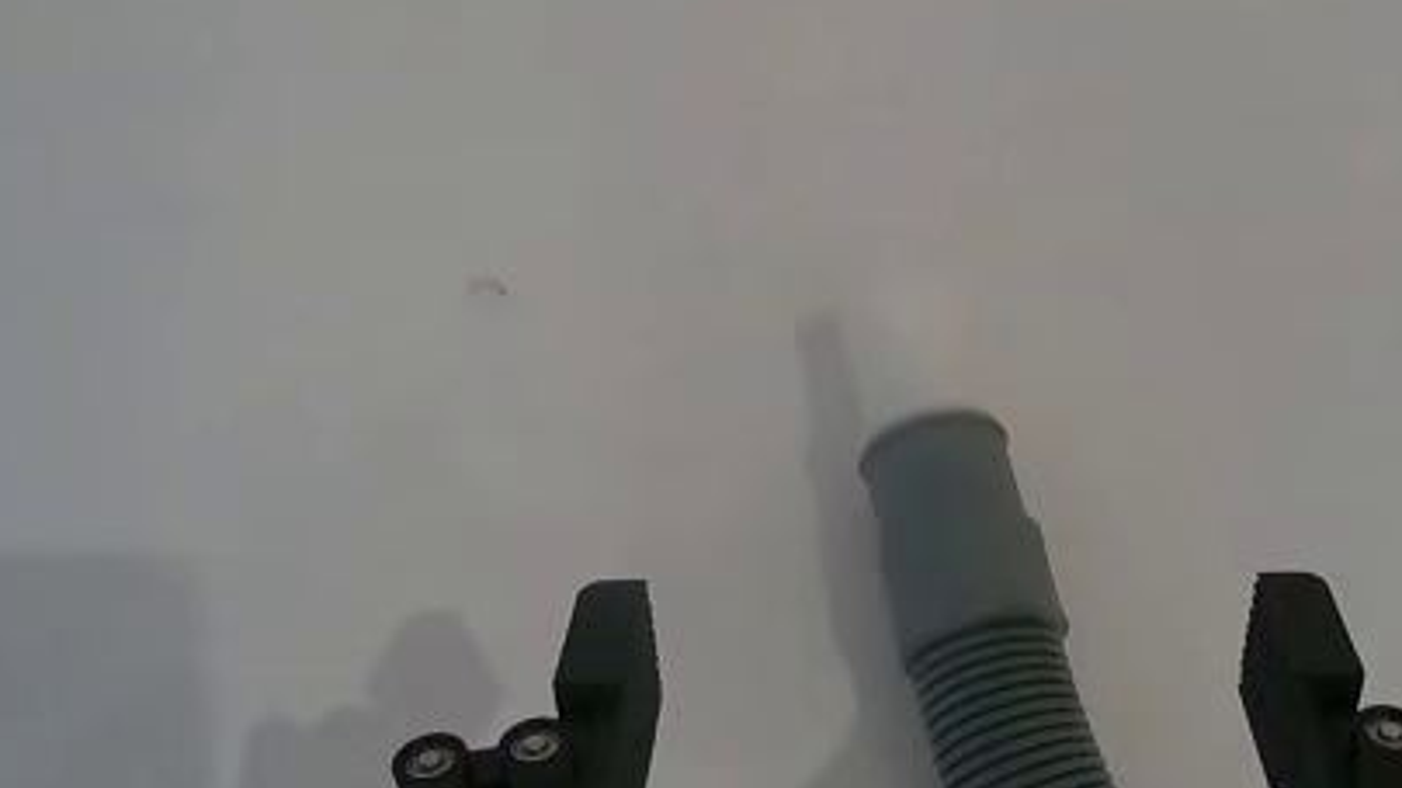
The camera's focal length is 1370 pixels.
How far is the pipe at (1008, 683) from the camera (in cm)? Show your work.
True size ≈ 2.2 cm
Endpoints: (921, 716), (1067, 661)
Size in pixels = √((1067 - 921)² + (716 - 661)²) = 156 px
Distance from the camera = focal length × true size / size in pixels = 1370 × 2.2 / 156 = 19.3 cm
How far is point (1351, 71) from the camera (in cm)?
26.7
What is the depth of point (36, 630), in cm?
19.7
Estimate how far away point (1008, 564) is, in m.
0.201
